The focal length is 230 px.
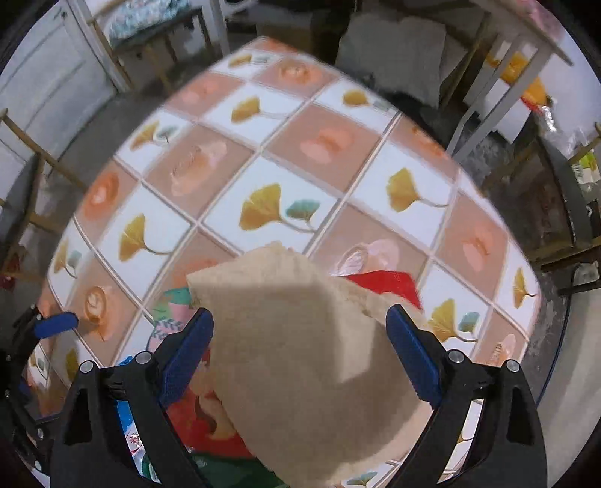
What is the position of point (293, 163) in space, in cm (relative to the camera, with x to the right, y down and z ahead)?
(-0.5, -8.9, 22.8)

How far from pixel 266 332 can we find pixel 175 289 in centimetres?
9.7

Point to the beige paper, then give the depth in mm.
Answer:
[301,357], 158 mm

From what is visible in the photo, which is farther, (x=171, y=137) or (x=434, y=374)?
(x=171, y=137)

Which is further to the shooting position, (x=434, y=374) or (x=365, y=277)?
(x=365, y=277)

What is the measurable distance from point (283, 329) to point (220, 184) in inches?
6.08

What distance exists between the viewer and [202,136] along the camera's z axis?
9.33 inches

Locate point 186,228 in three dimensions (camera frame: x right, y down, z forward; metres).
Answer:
(-0.110, -0.020, 0.209)

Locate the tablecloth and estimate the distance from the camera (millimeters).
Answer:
[282, 180], 223 millimeters

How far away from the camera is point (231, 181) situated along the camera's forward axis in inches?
8.75

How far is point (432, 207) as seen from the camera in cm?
21.6

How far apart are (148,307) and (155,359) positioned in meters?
0.155

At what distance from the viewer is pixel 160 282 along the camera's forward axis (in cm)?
19.5

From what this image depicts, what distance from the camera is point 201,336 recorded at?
9.7cm

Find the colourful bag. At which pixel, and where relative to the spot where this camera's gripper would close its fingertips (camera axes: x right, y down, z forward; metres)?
[195,409], offset (-0.095, 0.112, 0.031)

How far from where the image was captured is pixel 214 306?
172 mm

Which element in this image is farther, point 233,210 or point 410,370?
point 233,210

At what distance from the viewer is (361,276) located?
19.8cm

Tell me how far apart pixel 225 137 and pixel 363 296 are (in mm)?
223

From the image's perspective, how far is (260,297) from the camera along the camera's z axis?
0.174 metres
